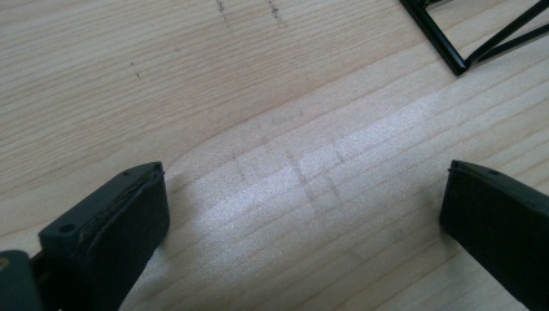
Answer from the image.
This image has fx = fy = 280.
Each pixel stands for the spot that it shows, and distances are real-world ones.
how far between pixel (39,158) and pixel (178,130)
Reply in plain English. I'd say 53 millimetres.
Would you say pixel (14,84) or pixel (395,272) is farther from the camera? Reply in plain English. Pixel (14,84) is more distant.
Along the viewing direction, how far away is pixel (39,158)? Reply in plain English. 106 millimetres or so.
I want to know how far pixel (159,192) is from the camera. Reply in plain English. Roughly 81 millimetres.
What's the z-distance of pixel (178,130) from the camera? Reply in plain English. Roughly 108 millimetres.
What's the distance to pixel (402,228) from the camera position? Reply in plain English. About 96 millimetres.
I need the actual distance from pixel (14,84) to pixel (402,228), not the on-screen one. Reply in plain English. It's about 161 millimetres.
